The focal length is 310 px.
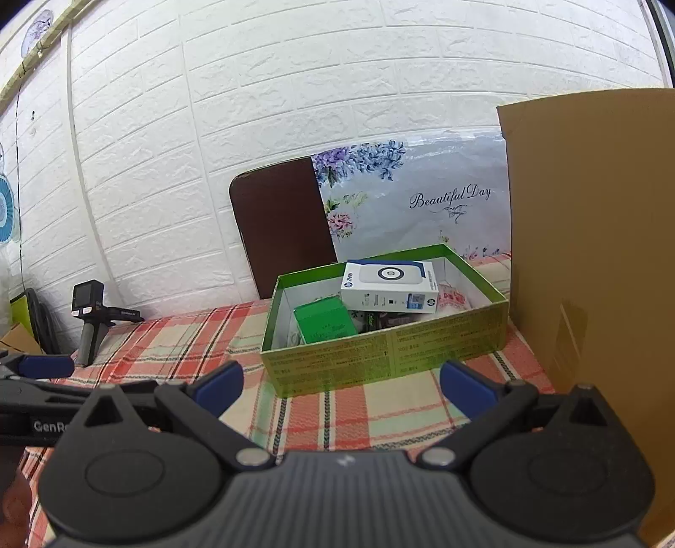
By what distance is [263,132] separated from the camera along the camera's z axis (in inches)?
20.19

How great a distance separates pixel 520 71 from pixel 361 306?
604 mm

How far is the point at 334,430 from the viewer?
0.287 metres

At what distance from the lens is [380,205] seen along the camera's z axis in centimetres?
55.3

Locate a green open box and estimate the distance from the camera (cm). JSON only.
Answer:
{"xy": [392, 350], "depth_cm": 32.3}

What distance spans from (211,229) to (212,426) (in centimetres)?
58.9

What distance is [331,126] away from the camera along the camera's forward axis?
516mm

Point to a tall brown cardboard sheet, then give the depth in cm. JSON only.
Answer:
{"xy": [591, 253], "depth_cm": 17.9}

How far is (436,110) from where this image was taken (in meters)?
0.507

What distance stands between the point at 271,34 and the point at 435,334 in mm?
586

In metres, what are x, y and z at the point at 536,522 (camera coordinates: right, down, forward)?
(0.031, 0.038, 0.034)

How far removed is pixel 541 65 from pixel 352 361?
2.367 ft

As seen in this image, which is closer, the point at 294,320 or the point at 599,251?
the point at 599,251

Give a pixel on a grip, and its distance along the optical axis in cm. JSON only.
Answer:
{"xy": [89, 321], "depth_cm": 50.1}

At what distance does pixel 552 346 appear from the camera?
0.265 meters

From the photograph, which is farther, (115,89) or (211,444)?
(115,89)

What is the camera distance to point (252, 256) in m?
0.592

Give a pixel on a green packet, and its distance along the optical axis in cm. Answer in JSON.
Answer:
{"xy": [325, 323], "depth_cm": 35.2}

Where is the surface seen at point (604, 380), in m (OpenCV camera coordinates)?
(0.194, 0.067, 0.169)

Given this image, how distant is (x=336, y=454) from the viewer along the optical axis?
5.7cm

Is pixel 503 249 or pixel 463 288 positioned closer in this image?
pixel 463 288
